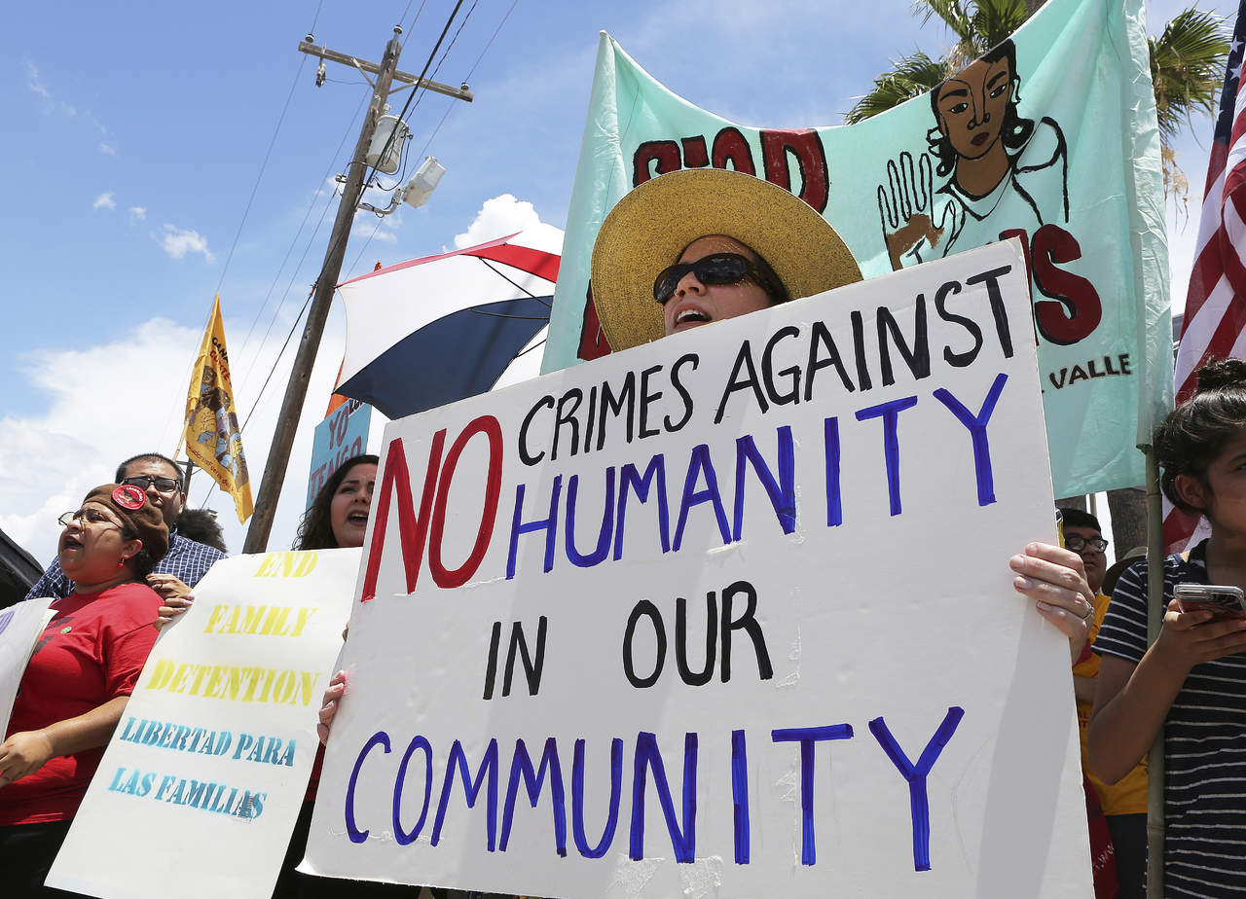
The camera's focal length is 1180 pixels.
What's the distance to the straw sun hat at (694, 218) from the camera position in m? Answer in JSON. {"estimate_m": 1.69}
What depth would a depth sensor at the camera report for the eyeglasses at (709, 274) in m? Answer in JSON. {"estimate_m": 1.61}
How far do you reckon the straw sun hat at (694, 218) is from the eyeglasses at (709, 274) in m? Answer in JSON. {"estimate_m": 0.12}
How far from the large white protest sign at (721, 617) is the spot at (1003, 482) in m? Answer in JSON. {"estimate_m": 0.32}
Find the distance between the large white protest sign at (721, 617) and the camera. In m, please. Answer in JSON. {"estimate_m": 1.25}
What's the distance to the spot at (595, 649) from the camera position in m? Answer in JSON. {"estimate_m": 1.31}
